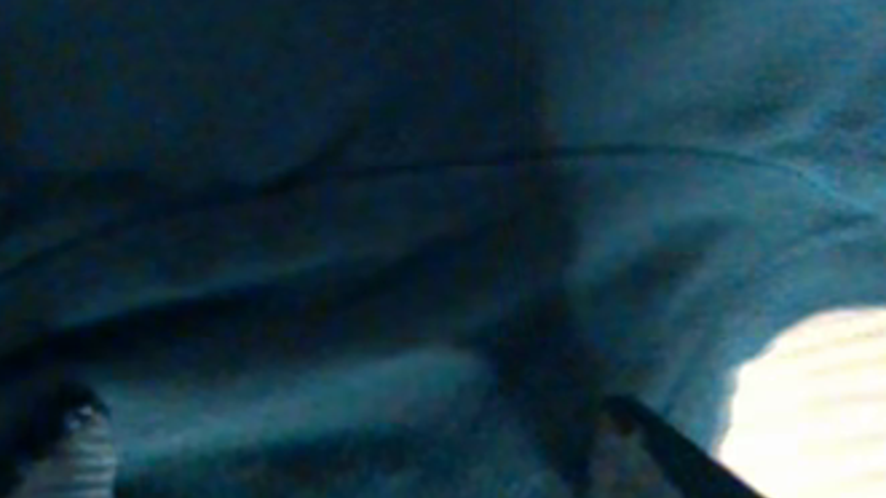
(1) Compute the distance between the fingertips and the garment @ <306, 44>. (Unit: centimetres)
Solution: 4.4 cm.
